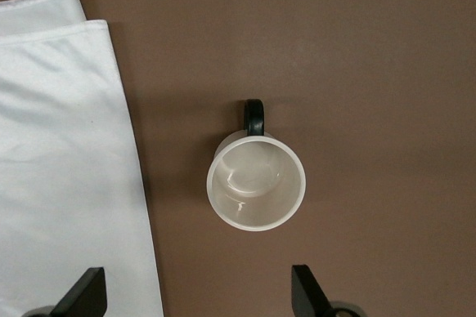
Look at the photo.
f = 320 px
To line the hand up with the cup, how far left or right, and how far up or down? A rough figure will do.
2 inches right, 0 inches up
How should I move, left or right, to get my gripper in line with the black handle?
right
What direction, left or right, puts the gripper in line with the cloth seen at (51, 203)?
left
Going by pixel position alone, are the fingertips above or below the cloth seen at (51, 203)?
below
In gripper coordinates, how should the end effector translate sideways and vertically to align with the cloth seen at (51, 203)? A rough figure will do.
8 inches left, 1 inch down
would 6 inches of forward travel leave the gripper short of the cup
yes
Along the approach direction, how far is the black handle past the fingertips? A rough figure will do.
about 6 inches
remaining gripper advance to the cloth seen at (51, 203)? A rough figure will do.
about 9 inches
